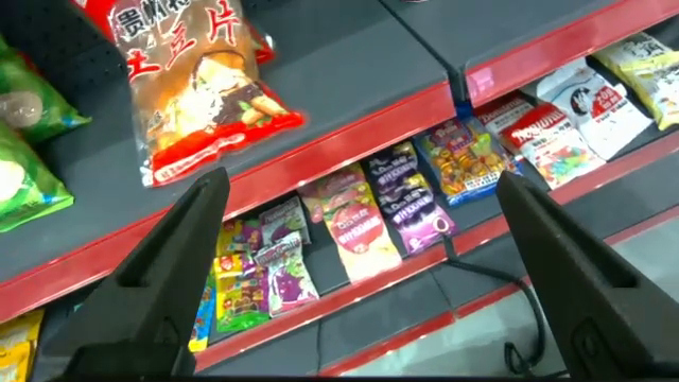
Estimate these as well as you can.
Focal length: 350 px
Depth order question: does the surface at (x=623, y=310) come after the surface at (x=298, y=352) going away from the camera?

No.

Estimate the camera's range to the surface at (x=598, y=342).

7.9 centimeters or so.

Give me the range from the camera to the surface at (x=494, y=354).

Looks like 97.3 centimeters.

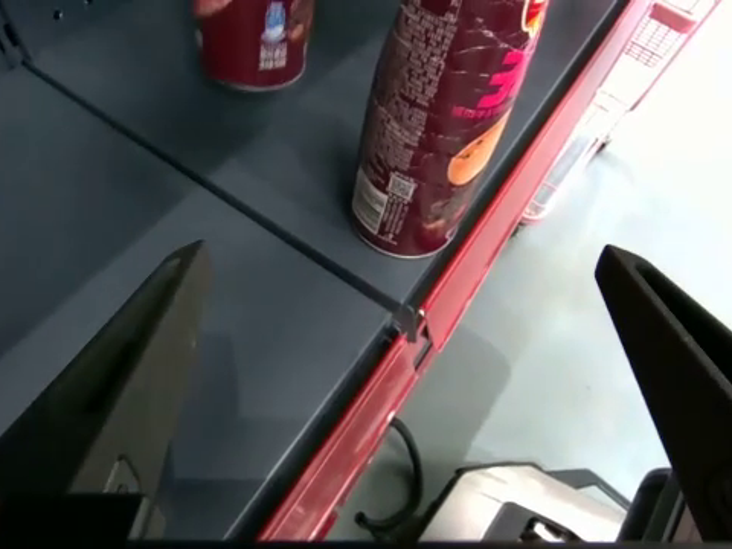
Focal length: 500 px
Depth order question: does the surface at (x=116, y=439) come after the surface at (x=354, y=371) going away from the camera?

No.

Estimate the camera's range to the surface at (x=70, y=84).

31.8 centimeters or so.

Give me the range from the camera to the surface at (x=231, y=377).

Looks like 24.0 centimeters.

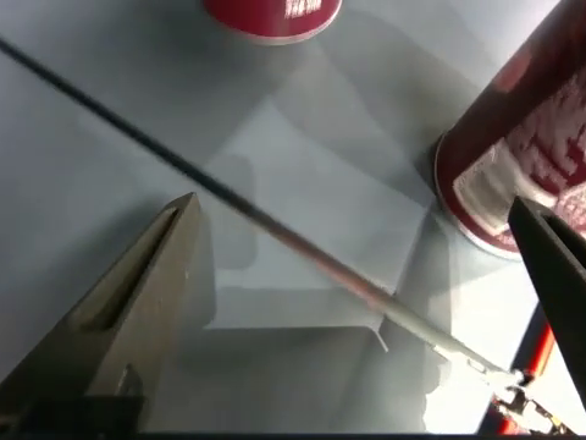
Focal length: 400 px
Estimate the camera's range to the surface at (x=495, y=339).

14.5 centimeters or so.

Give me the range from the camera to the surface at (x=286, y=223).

Looks like 15.5 centimeters.

